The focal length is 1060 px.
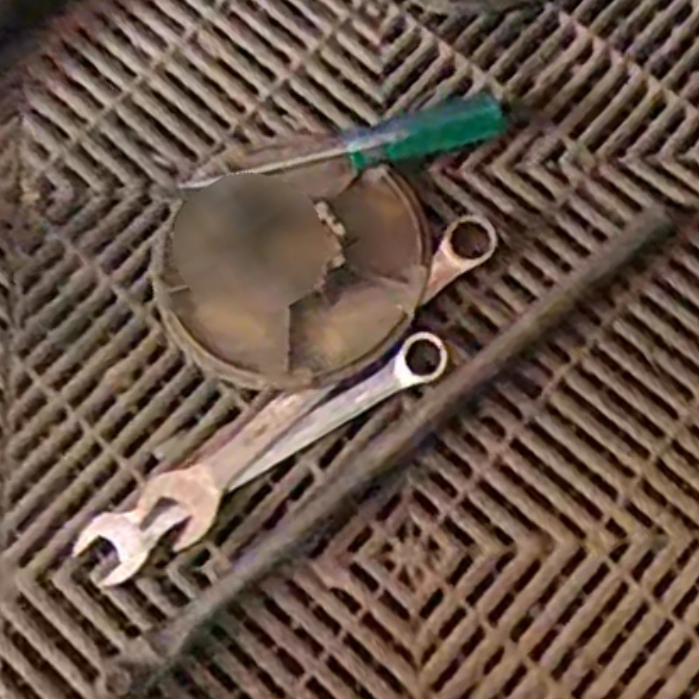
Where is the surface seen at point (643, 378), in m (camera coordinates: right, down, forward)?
(0.152, 0.015, 0.542)

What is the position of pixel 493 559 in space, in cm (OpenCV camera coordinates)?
(7.1, 10.2, 52.7)

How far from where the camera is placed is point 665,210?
55.4cm

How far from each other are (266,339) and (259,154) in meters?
0.10

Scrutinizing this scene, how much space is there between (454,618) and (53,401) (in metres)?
0.23

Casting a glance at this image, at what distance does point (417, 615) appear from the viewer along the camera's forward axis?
52.5 cm

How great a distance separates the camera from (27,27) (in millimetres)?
605

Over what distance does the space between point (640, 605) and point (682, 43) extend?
308 mm

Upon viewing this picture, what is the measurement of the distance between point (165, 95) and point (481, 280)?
0.693ft

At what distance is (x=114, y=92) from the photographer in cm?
60.6

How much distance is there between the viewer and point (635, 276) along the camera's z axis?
1.802ft

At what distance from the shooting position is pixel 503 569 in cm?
52.6

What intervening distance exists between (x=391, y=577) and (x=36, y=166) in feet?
0.96

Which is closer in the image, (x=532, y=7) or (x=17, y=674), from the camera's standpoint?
(x=17, y=674)

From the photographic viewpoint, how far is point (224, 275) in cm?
56.7

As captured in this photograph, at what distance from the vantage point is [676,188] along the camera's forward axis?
1.839ft

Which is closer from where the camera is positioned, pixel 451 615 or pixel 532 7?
pixel 451 615

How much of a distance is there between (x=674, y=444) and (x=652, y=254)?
100 millimetres

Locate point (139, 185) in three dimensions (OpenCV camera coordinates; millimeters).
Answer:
(-115, -90, 587)

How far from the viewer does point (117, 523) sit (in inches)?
21.16
